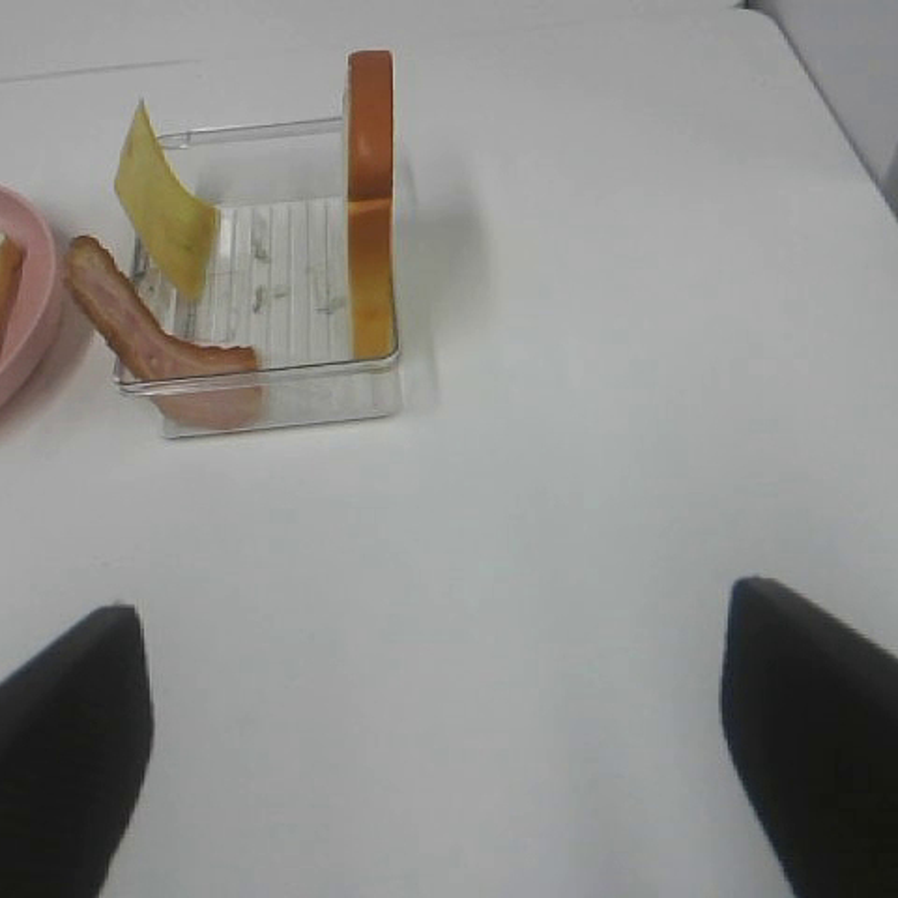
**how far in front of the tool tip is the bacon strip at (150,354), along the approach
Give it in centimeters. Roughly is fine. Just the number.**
33

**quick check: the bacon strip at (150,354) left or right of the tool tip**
left

